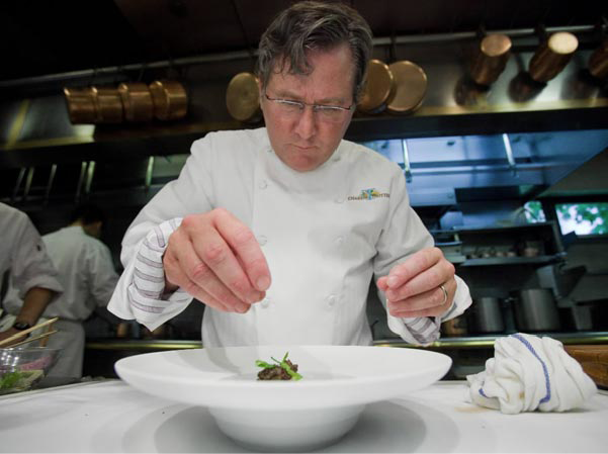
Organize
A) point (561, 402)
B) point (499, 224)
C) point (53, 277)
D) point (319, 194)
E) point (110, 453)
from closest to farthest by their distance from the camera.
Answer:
point (110, 453), point (561, 402), point (319, 194), point (53, 277), point (499, 224)

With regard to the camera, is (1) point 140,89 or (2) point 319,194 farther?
(1) point 140,89

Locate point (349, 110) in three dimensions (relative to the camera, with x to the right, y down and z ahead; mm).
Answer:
(127, -325, 1038)

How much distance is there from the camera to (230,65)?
2.63 m

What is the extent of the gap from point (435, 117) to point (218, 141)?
5.22ft

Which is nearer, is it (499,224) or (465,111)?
(465,111)

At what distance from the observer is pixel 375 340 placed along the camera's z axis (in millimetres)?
2508

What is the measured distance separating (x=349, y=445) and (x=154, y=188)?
3.33 meters

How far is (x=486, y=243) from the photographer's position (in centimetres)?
327

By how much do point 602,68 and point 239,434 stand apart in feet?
9.57

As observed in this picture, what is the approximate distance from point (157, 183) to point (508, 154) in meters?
2.97

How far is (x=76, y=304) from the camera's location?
2.70 meters

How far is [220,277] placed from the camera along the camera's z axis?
20.9 inches

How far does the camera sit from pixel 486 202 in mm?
3477

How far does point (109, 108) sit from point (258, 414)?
268cm

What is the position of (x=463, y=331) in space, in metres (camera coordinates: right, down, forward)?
(1.09, 0.71, 2.52)

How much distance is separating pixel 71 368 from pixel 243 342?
6.84ft

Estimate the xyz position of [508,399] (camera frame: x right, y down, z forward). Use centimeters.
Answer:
(30, 25, 54)

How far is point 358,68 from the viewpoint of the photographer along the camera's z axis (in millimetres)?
1033

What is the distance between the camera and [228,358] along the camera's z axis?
2.21 ft

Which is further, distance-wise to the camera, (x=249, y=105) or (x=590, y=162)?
(x=590, y=162)

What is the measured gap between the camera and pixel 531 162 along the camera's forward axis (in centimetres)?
307

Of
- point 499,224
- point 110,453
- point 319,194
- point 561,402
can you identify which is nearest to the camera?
point 110,453
